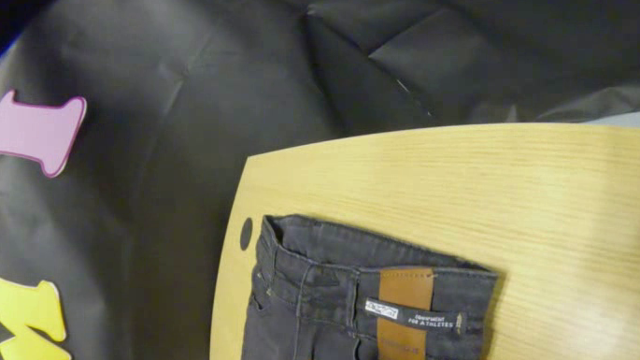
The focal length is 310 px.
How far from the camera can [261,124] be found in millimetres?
606

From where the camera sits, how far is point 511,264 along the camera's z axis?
121 mm

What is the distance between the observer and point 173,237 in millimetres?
526

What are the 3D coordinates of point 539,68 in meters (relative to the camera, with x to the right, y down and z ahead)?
(0.514, -0.365, 0.565)

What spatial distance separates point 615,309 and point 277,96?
0.635 m

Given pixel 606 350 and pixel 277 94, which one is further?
pixel 277 94

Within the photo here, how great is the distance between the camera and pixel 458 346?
0.375 feet

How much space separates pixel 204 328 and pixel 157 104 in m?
0.524

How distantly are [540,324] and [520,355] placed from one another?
0.070 feet

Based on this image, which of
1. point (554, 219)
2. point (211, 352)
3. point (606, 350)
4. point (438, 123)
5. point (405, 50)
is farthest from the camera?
point (438, 123)

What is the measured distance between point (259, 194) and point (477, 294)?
1.260 feet

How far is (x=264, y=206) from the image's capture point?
16.73 inches

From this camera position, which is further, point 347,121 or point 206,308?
point 347,121

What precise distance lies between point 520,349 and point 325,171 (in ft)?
0.814

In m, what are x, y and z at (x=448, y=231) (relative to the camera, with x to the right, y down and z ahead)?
(0.075, 0.033, 0.161)

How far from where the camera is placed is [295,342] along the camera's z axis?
0.766ft

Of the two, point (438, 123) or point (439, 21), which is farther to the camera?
point (438, 123)

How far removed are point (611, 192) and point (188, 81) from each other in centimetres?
64.2

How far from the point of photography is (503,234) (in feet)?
0.431

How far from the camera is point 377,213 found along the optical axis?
21.7 centimetres

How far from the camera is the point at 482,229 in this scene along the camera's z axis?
14.2cm

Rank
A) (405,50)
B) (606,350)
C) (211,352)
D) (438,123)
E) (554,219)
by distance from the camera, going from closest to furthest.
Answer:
(606,350)
(554,219)
(211,352)
(405,50)
(438,123)

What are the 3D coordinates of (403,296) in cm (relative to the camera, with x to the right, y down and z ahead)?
(4.6, 7.5, 15.2)
